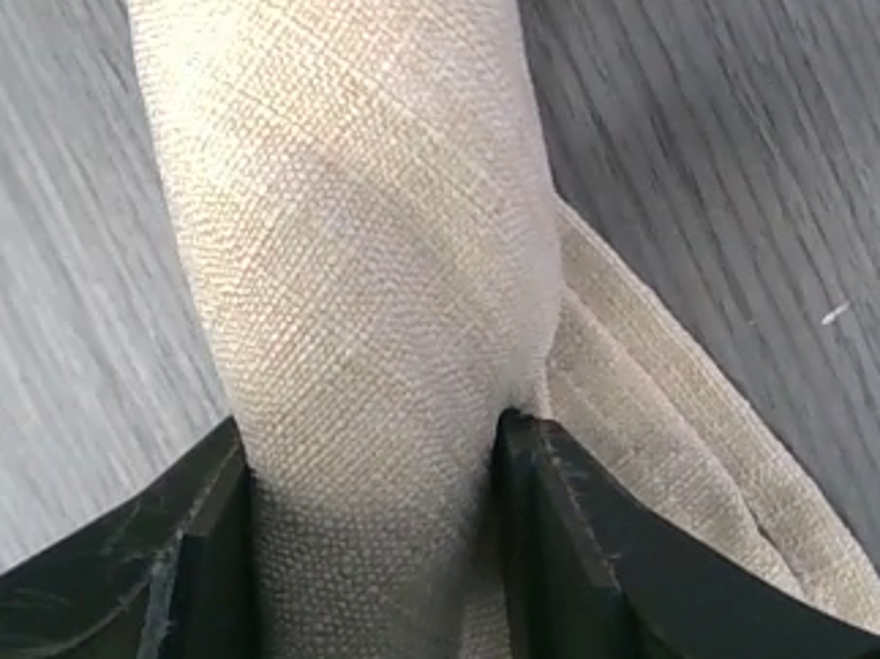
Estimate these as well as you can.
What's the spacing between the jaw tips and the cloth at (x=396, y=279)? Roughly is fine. I'd put it at 37mm.
